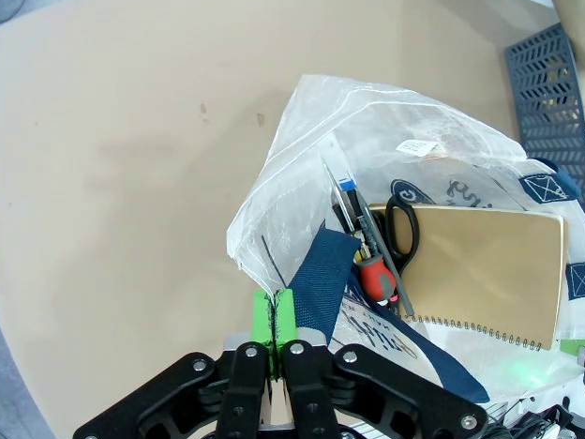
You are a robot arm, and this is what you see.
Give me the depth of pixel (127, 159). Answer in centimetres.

31.3 cm

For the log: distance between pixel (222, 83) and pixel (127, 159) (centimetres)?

12.4 cm

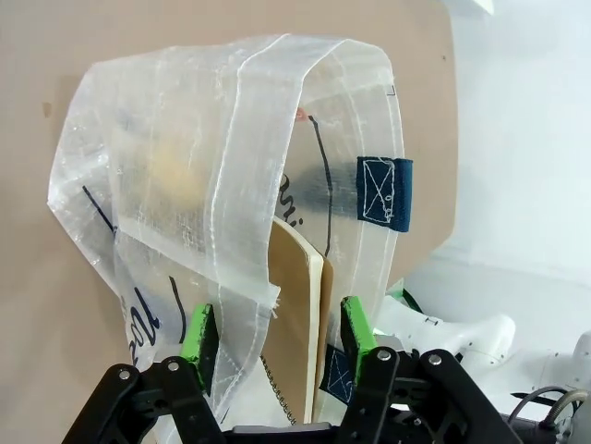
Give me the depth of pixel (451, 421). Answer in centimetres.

7.8 cm

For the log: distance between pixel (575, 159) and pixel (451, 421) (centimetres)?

119.2 cm

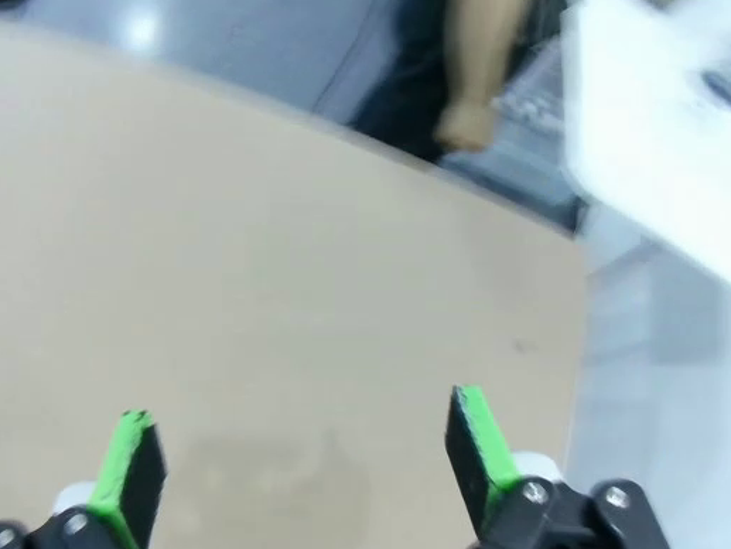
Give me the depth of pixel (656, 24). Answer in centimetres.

78.7 cm

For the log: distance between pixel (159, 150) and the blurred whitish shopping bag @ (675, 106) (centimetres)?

77.7 cm

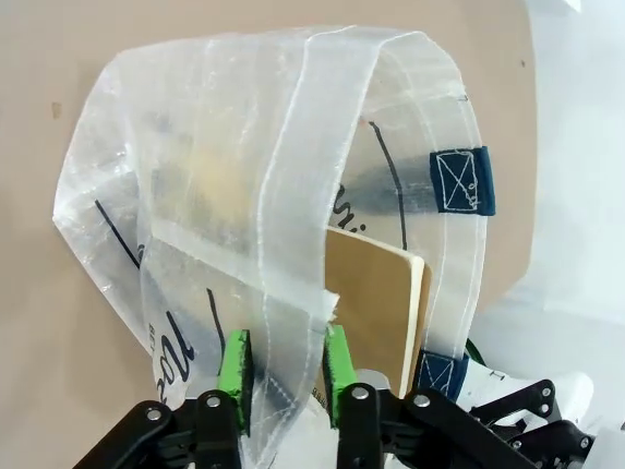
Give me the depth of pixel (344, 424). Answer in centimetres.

9.1 cm

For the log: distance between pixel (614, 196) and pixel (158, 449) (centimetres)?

115.1 cm

